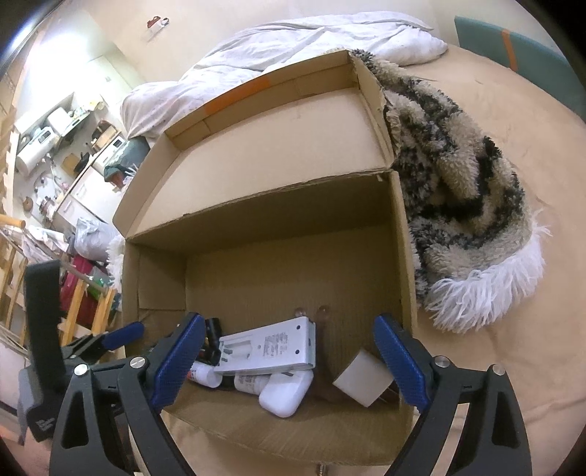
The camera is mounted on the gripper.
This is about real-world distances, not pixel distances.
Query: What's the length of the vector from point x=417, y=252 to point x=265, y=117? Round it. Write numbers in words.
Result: twenty-two centimetres
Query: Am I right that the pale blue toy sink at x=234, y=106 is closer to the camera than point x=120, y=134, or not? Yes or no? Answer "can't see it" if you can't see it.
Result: can't see it
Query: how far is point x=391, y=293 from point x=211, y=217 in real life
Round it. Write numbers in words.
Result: seventeen centimetres
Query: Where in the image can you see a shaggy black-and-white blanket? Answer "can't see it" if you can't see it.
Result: x=458, y=190
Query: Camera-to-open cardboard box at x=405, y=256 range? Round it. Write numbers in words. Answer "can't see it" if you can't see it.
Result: ten centimetres
